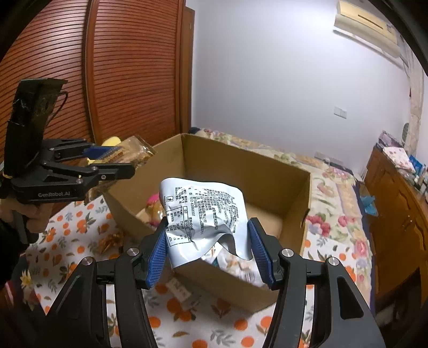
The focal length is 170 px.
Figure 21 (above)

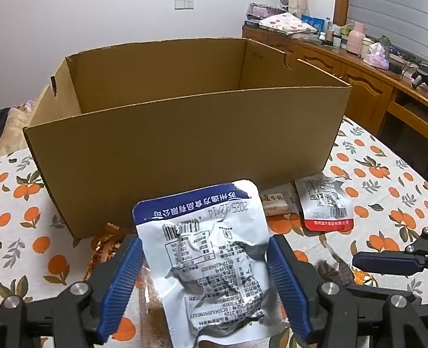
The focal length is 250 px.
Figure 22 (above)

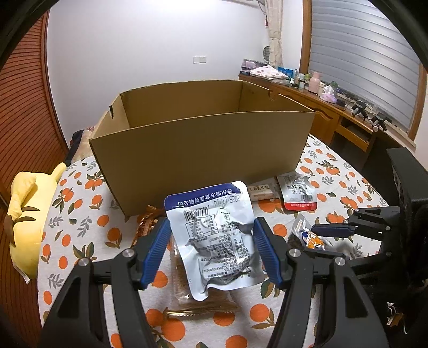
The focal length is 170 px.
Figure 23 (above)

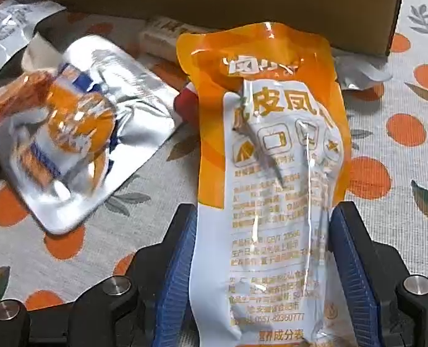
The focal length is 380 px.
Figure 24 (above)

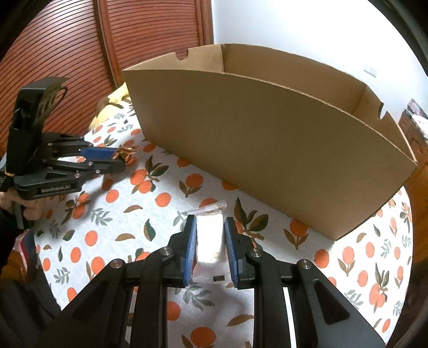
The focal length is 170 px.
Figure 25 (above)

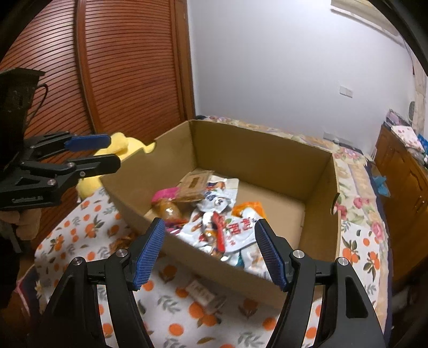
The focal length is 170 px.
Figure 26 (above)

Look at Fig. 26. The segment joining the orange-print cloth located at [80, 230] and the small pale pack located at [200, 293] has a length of 11 inches.
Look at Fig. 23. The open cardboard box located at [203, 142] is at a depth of 7 inches.
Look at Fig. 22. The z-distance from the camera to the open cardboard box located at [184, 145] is 7 inches.
